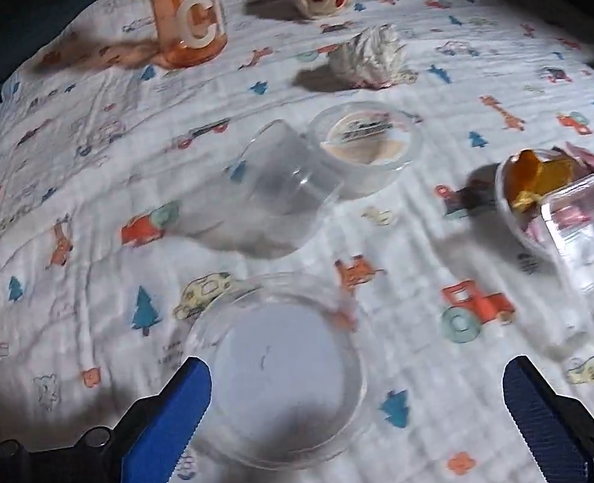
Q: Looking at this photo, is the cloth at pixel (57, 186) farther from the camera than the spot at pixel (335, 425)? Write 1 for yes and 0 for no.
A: 1
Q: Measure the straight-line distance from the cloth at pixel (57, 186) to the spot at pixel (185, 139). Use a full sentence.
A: The 3D distance between the cloth at pixel (57, 186) and the spot at pixel (185, 139) comes to 4.9 inches.
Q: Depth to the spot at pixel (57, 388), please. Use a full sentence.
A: The distance between the camera and the spot at pixel (57, 388) comes out to 6.9 inches.
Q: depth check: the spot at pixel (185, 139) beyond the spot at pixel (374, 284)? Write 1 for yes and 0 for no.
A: 1
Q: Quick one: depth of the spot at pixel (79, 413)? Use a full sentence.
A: Relative to the camera, the spot at pixel (79, 413) sits at a depth of 6.6 inches.
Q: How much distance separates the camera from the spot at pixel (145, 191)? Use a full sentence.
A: The range from the camera to the spot at pixel (145, 191) is 9.9 inches.
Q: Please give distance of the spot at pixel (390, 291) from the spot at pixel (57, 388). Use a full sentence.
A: The Euclidean distance from the spot at pixel (390, 291) to the spot at pixel (57, 388) measures 8.2 inches.
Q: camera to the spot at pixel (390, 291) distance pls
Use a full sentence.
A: Along the camera's viewing axis, the spot at pixel (390, 291) is 7.5 inches out.
